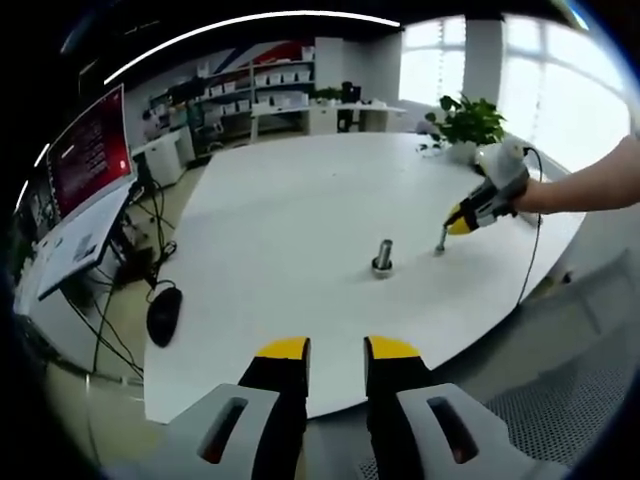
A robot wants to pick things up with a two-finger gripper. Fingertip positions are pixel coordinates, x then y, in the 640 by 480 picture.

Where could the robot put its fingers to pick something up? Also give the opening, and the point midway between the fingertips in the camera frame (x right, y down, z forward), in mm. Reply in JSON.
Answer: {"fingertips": [[371, 254], [395, 260]], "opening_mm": 39, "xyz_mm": [80, 21, 332]}

